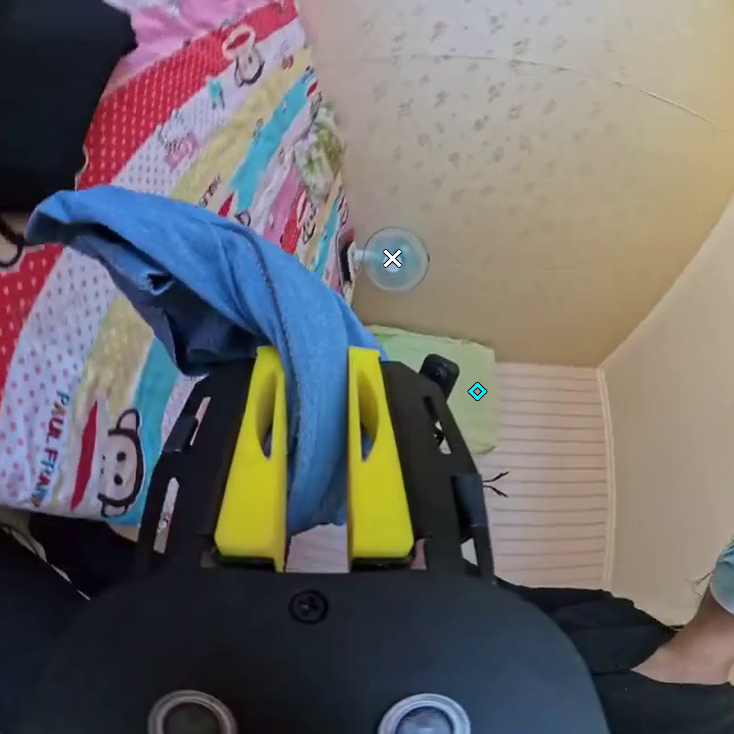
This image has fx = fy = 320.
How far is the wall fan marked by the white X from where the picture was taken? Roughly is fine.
Approx. 5ft.
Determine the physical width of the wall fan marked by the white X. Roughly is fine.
Approx. 1ft.
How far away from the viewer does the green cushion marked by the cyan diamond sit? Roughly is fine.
Approx. 8ft.
